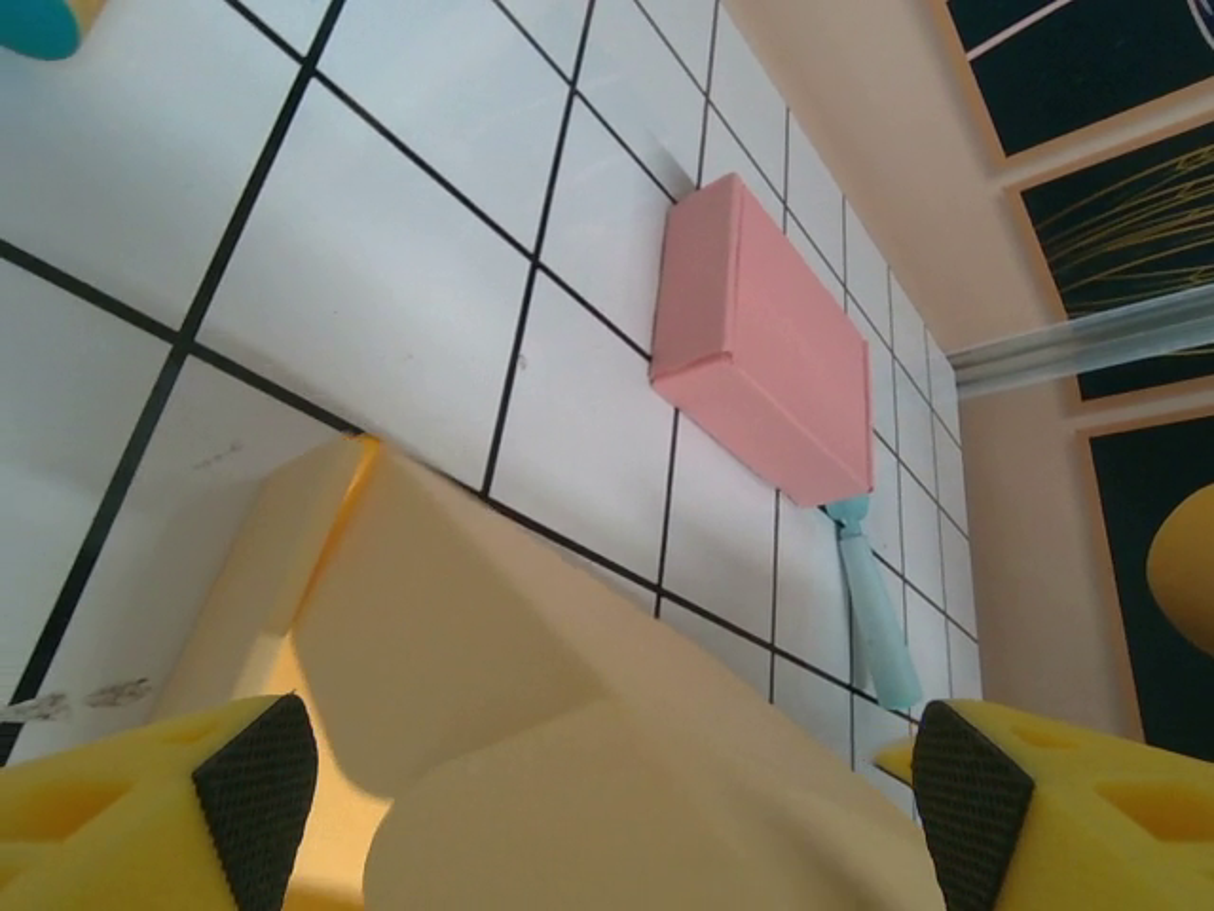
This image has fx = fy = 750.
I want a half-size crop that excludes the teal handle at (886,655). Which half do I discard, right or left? right
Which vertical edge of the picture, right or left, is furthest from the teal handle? left
